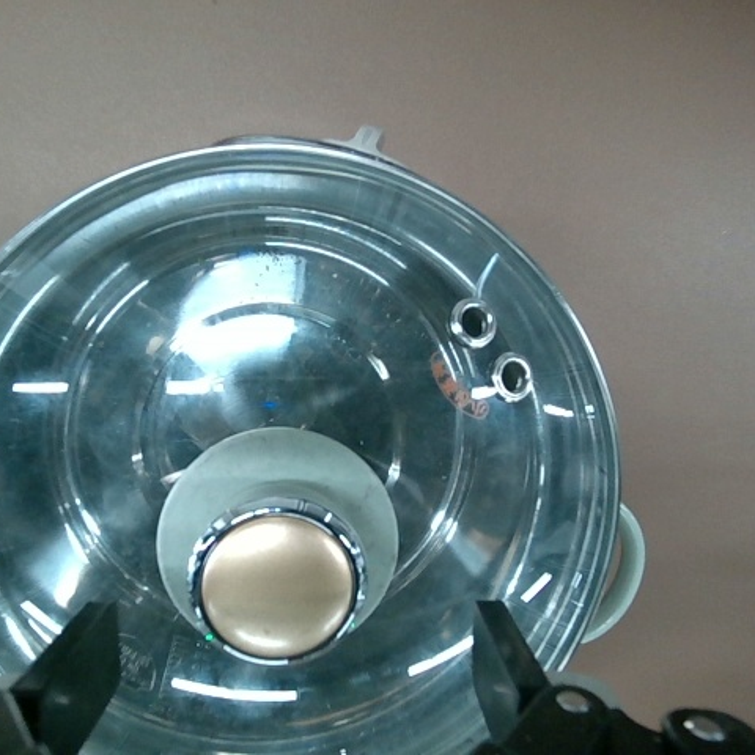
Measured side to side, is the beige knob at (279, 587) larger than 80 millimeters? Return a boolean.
False

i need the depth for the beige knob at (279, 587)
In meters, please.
About 0.151 meters.

